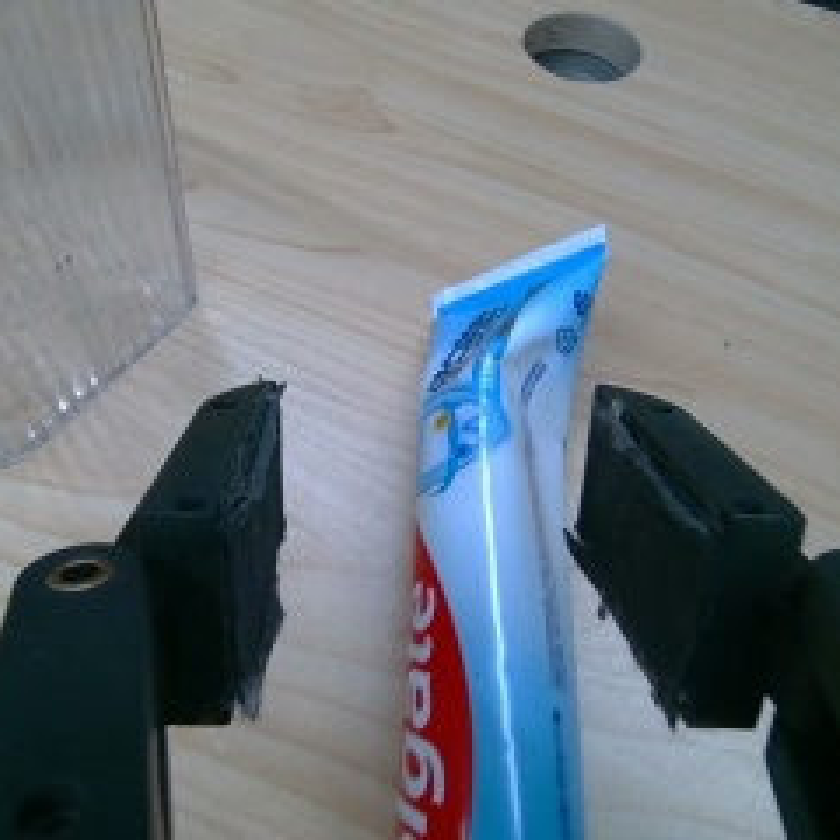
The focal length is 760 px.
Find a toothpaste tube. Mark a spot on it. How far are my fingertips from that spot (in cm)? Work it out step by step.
Where the fingertips would meet: at (433, 464), depth: about 11.2 cm
Toothpaste tube: at (491, 757), depth: about 13.8 cm
Ahead = object depth - fingertip depth = 13.8 - 11.2 = 2.6 cm
Right of the fingertips: about 1.3 cm
Down from the fingertips: about 5.5 cm
Total distance = sqrt(ahead^2 + right^2 + down^2) = sqrt(2.6^2 + 1.3^2 + 5.5^2) = 6.2 cm
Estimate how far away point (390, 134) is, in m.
0.285
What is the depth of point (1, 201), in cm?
15.2
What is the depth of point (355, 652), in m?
0.185
